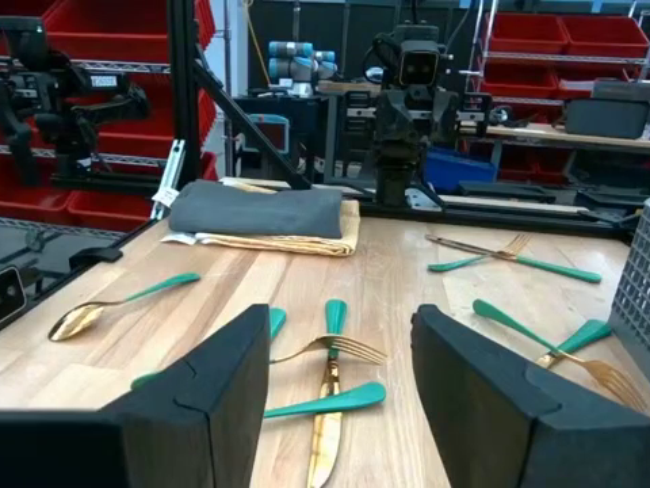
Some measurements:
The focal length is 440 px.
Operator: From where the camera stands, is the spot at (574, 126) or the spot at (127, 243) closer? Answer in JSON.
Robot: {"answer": "spot at (127, 243)"}
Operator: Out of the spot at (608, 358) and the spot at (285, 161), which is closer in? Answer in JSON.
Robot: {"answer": "spot at (608, 358)"}
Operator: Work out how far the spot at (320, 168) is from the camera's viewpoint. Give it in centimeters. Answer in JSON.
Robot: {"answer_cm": 297.6}
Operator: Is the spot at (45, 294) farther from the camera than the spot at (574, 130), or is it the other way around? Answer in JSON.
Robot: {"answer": "spot at (574, 130)"}
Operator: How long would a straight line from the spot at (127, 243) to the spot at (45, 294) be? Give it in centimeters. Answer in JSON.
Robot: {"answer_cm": 16.0}
